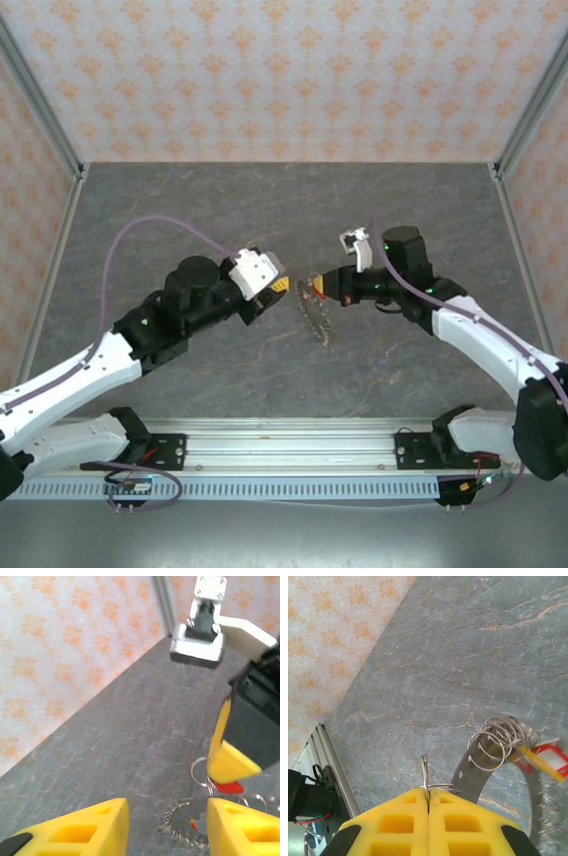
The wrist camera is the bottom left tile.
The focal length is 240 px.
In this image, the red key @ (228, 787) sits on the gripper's right.
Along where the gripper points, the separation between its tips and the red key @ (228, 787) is 8.1 centimetres.
